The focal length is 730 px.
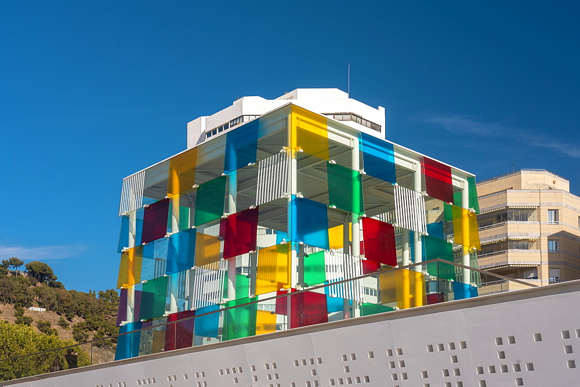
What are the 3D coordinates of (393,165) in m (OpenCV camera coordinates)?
(3.41, -0.93, 23.91)

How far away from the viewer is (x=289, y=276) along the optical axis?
781 inches

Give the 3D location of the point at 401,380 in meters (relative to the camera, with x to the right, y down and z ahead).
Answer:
(2.13, 3.58, 13.88)

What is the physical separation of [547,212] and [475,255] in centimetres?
4142

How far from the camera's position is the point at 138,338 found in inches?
841

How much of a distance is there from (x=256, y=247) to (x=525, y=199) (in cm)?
4840

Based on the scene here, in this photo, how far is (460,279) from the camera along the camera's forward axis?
1451 centimetres

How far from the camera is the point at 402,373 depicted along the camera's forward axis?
13.9 meters

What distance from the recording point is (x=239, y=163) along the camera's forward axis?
74.5ft

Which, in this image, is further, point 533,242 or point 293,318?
point 533,242

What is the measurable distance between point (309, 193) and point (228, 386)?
7.31m

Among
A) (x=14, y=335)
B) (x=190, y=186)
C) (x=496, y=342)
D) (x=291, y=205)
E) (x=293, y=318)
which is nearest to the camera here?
(x=496, y=342)

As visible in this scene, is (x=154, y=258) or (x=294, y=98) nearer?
(x=154, y=258)

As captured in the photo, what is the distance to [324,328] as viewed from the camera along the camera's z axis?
1573cm

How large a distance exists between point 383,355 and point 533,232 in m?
53.6

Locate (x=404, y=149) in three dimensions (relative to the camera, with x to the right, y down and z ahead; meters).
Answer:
(3.83, -1.48, 24.28)

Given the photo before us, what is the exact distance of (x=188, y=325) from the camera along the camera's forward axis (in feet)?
64.4

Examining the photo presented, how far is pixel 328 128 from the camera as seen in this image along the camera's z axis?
22203 mm

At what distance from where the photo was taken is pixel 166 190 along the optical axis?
1008 inches

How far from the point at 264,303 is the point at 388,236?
21.2 ft

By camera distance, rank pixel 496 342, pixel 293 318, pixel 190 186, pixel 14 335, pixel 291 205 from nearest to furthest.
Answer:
pixel 496 342, pixel 293 318, pixel 291 205, pixel 190 186, pixel 14 335

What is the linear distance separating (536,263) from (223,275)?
158 feet
